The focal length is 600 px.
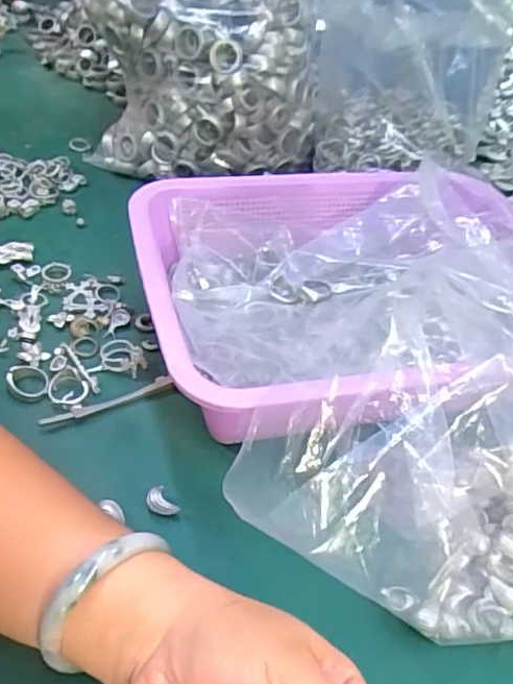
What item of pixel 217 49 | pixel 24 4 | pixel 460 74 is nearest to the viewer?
pixel 217 49

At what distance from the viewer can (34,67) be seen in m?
0.733

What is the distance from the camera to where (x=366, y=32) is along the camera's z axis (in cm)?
52.8

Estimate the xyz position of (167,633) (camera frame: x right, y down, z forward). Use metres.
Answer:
(-0.035, 0.112, 0.220)

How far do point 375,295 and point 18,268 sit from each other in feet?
0.900

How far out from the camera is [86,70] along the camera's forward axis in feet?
2.340

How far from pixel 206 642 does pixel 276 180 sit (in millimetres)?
349

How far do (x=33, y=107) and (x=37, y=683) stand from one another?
60.1cm

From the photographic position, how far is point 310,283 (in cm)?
45.2

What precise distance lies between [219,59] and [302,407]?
334 mm

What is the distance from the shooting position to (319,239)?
469mm

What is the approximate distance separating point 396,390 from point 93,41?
62.6cm

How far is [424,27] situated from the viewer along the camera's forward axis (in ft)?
1.787

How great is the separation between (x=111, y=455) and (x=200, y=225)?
18.7 centimetres

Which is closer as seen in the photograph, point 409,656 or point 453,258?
point 409,656

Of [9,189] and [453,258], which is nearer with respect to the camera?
[453,258]

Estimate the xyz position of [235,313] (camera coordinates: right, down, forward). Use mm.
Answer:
(-16, -18, 406)

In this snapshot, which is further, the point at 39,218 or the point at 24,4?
the point at 24,4

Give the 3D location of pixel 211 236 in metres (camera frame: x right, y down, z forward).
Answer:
(-0.036, -0.079, 0.457)

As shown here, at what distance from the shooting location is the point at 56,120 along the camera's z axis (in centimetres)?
65.1

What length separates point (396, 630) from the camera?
0.306m

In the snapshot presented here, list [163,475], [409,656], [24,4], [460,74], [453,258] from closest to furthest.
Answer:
[409,656], [163,475], [453,258], [460,74], [24,4]

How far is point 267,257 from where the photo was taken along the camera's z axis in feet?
1.536
